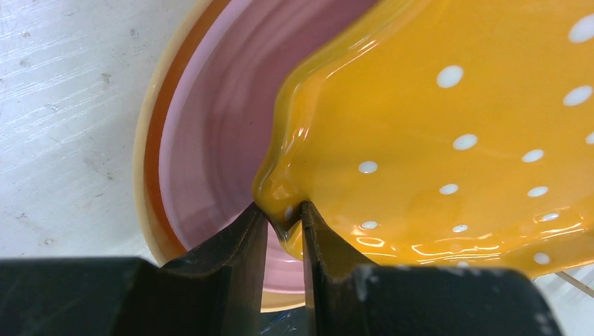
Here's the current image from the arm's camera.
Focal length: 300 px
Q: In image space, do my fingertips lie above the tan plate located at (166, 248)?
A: Yes.
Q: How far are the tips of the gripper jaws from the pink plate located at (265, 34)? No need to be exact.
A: 3in away.
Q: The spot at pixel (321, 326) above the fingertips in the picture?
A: No.
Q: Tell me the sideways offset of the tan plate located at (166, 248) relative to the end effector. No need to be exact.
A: Roughly 2in left for the tan plate located at (166, 248).
